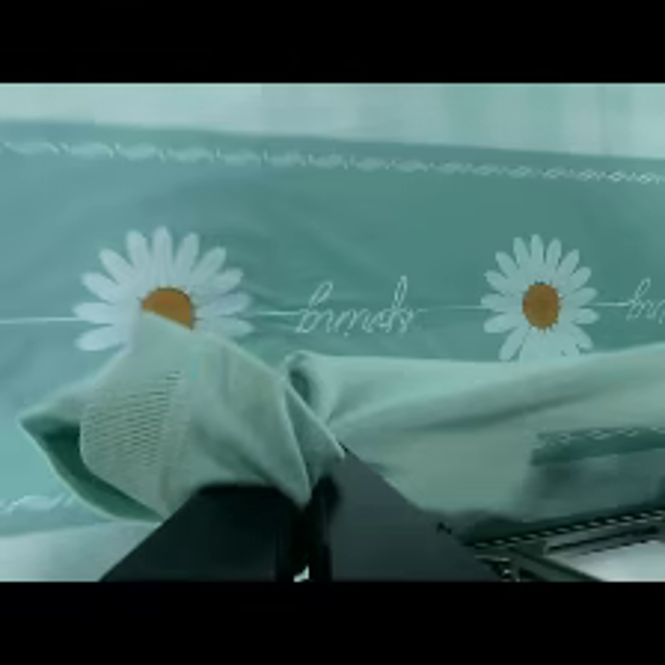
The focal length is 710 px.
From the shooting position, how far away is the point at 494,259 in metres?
0.56

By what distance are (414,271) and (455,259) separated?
39 millimetres

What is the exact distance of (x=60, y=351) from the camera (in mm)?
437

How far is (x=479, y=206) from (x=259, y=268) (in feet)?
0.62

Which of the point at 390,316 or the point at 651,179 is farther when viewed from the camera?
the point at 651,179

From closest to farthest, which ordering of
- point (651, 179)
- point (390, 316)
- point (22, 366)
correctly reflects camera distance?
point (22, 366) < point (390, 316) < point (651, 179)

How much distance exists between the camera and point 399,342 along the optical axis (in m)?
0.53

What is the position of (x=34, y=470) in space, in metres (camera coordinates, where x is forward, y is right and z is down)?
(0.440, -0.170, 0.078)

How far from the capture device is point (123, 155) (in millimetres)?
460

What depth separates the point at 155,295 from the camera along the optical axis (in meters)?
0.46

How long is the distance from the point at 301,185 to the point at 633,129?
12.54 inches

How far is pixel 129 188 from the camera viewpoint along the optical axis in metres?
0.46

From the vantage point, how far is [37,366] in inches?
17.02

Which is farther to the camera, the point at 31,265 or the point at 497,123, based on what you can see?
the point at 497,123

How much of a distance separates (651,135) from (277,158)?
0.35 metres

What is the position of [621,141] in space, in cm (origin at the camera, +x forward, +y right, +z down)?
(61.4, 26.9, -17.5)

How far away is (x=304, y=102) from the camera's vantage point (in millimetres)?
510

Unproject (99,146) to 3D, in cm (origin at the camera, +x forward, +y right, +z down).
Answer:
(45.5, -13.4, -12.6)

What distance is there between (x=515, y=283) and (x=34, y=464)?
1.238ft

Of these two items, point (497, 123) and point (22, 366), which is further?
point (497, 123)

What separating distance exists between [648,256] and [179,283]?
1.352 feet

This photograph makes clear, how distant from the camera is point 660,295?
62.5 centimetres

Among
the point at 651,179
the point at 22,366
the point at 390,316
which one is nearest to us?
the point at 22,366
